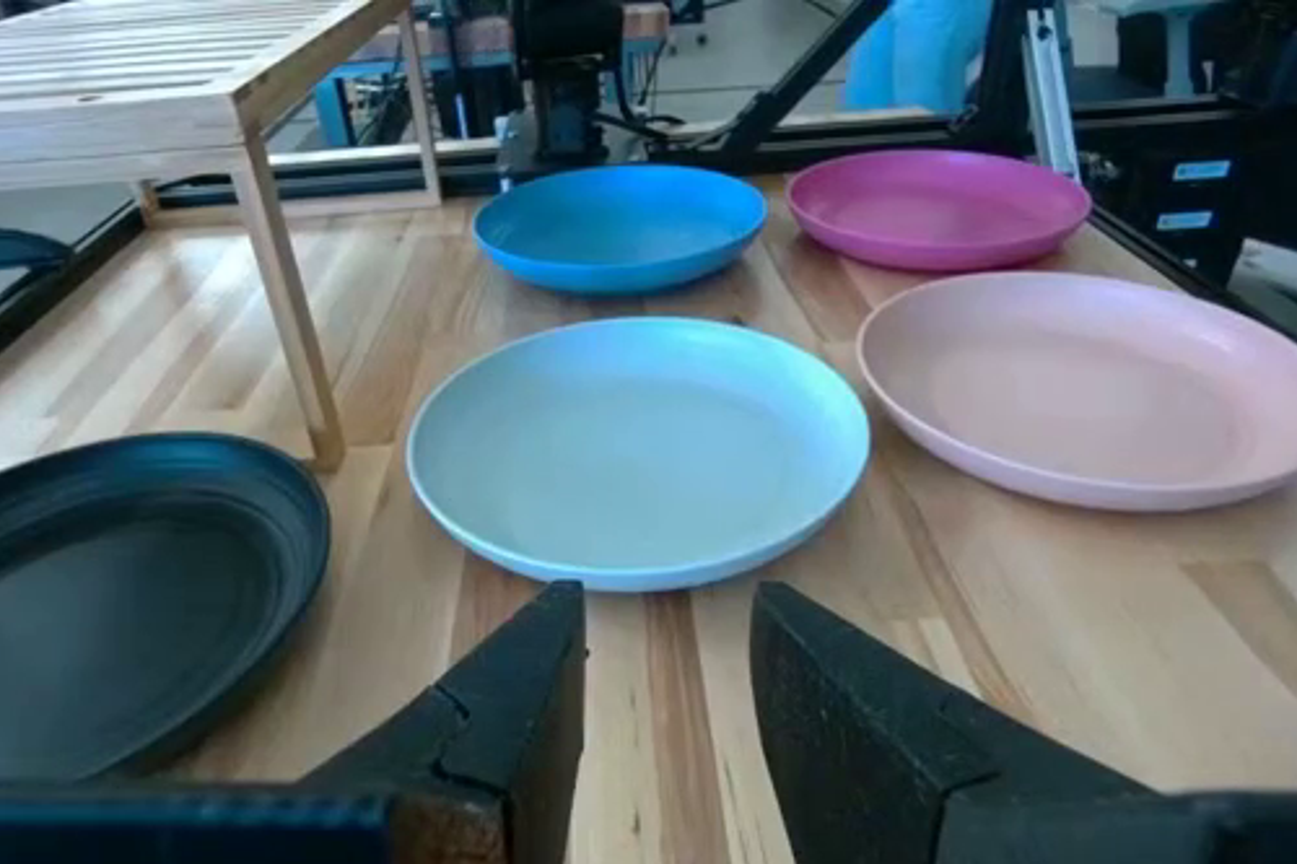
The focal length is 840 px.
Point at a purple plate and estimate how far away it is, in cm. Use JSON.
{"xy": [916, 208], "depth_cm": 61.6}
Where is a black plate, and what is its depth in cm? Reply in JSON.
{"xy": [29, 639], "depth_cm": 31.1}
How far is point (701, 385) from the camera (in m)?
0.429
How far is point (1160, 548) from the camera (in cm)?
31.6
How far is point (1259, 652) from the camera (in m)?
0.274
